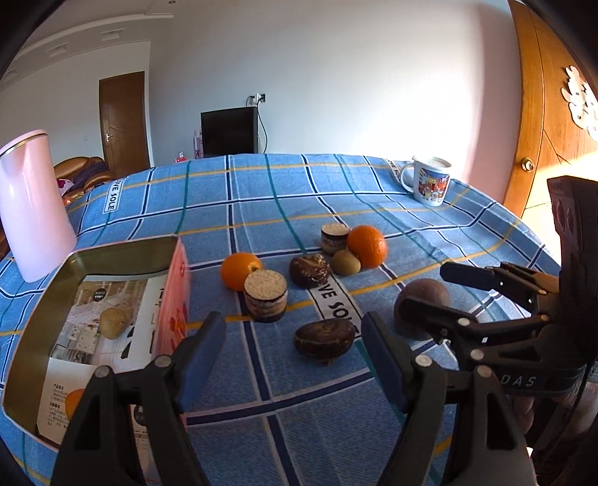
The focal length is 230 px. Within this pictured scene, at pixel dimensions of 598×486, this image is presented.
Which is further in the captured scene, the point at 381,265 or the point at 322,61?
the point at 322,61

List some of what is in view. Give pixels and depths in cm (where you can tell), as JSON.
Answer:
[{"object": "blue checked cloth", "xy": [284, 194], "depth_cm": 39.1}, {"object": "pink tin box", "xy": [176, 299], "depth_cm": 15.0}, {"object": "yellow-brown fruit", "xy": [114, 322], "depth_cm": 14.7}, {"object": "pink kettle", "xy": [32, 209]}, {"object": "orange", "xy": [75, 402]}, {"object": "small green-brown fruit", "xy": [346, 263], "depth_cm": 21.9}]

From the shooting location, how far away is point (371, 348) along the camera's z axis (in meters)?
0.097

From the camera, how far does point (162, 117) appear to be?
2642mm

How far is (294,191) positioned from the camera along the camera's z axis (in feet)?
1.310

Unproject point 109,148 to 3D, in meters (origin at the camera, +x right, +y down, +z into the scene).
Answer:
(-3.148, -1.855, 2.658)

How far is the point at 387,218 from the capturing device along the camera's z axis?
343 mm

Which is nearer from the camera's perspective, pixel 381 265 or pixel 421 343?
pixel 421 343

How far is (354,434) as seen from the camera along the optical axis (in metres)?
0.102

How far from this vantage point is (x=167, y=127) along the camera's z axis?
2.634 m

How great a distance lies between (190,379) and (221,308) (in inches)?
4.69

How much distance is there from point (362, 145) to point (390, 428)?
1.364m

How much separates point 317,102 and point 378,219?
1268 mm

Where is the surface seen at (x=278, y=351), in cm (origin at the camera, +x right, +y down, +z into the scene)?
(-1.0, 6.8, 15.4)

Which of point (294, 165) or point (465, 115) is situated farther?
point (465, 115)

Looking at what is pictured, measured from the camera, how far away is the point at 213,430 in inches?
4.02

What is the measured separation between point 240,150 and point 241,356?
5.690 ft

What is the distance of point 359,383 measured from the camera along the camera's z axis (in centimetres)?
13.3
